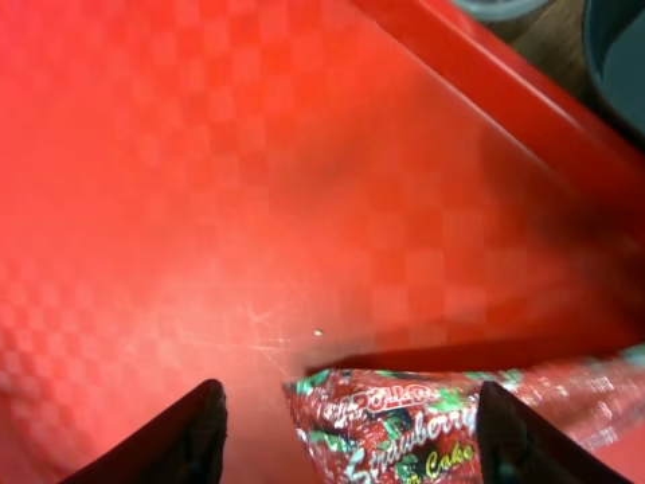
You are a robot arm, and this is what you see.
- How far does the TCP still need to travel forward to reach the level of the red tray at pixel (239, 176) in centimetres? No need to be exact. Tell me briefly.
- 9 cm from the fingertips.
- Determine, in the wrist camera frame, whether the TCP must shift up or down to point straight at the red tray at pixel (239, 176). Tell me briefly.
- Needs to go up.
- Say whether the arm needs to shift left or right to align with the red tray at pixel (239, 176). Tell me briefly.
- My answer: left.
